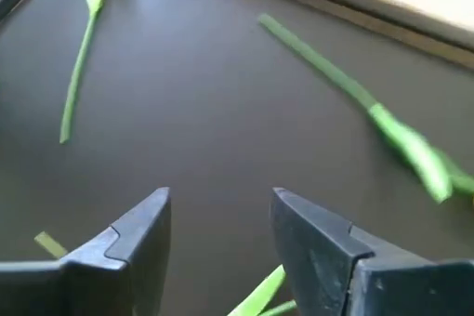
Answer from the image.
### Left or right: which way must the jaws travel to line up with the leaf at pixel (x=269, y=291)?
Hmm, right.

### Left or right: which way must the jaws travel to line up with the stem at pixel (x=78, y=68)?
Hmm, left.

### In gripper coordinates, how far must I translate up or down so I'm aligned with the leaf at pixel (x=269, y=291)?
Move the gripper 0.157 m down.

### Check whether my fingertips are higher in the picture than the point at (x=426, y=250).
Yes.

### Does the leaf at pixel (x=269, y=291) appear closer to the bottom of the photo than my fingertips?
Yes.

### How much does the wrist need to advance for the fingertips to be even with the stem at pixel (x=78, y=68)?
The stem at pixel (x=78, y=68) is 0.318 m ahead.

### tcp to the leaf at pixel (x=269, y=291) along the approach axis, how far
Approx. 0.111 m.

